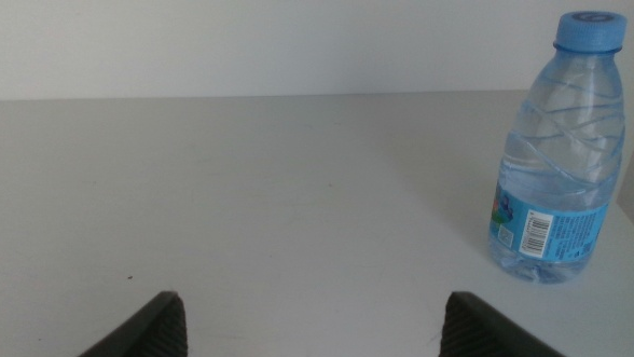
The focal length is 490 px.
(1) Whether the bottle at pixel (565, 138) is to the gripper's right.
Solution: yes
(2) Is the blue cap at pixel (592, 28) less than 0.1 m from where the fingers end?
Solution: no
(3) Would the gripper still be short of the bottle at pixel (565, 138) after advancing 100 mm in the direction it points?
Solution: yes
